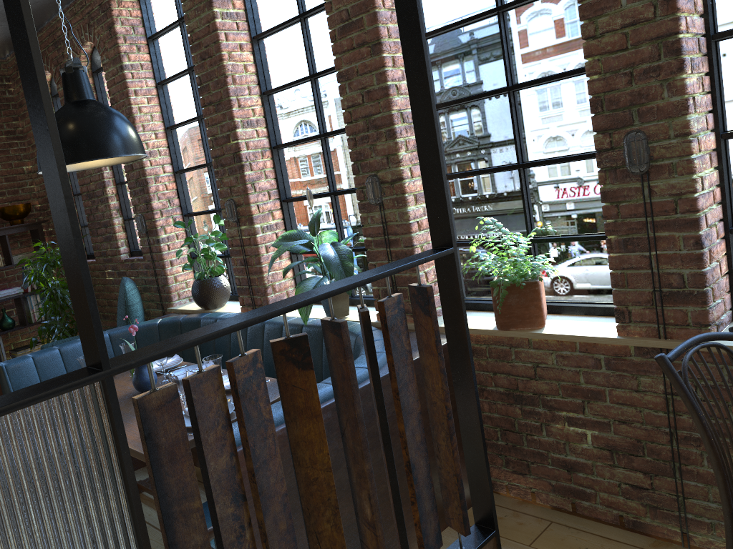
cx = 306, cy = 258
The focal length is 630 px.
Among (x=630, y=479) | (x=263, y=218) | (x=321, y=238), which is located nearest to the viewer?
(x=630, y=479)

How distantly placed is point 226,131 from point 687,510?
3004 mm

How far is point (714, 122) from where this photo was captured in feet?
7.29

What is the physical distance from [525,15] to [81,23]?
3.63m

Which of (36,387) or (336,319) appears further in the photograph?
(336,319)

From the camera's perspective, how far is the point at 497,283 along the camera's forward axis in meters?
2.66

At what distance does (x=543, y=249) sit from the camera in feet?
9.33

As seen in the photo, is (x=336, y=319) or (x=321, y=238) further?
(x=321, y=238)

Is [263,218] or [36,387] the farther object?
[263,218]

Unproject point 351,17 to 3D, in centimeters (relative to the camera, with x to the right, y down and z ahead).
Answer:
(21, -114, 299)

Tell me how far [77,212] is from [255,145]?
2867mm

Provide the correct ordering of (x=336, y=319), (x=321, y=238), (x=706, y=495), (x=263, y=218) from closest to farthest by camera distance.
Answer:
(x=336, y=319)
(x=706, y=495)
(x=321, y=238)
(x=263, y=218)

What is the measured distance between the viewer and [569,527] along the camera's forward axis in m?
2.61

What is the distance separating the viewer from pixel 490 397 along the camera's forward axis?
9.42 ft

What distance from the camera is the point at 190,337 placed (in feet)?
2.77

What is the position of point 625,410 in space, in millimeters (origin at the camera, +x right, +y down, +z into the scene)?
(1228, 586, 2423)

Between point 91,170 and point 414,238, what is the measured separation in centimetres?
343

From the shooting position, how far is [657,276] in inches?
88.0

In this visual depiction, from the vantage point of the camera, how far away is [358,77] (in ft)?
10.0

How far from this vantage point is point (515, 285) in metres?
2.65

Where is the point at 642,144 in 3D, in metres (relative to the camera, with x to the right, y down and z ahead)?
(1.14, -0.39, 2.14)

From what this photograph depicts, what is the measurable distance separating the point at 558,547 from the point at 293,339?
2.11 metres

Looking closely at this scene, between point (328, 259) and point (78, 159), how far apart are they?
1281 millimetres
